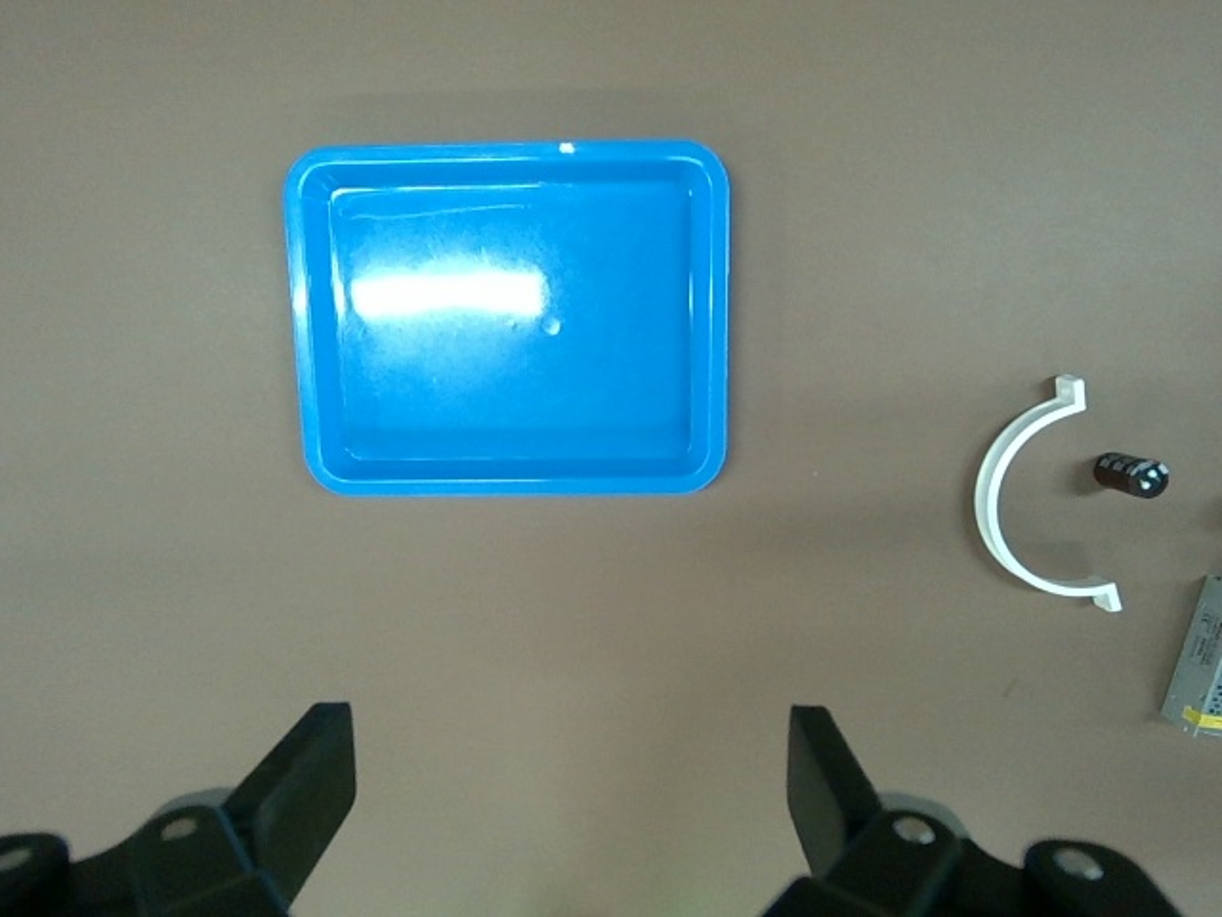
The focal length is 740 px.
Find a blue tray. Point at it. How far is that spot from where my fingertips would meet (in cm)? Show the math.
Where the fingertips would meet: at (570, 746), depth ≈ 16.4 cm
Blue tray: at (510, 304), depth ≈ 58.7 cm
Ahead = object depth - fingertip depth = 58.7 - 16.4 = 42.3 cm
Right of the fingertips ≈ -7.4 cm
Down from the fingertips ≈ -19.1 cm
Straight-line distance = √(ahead² + right² + down²) = √(42.3² + (-7.4)² + (-19.1)²) = 47.0 cm
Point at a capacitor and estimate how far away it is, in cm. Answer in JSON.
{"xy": [1135, 476], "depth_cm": 55.5}
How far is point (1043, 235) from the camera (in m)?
0.573
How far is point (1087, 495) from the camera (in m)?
0.608
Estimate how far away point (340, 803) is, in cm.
14.4
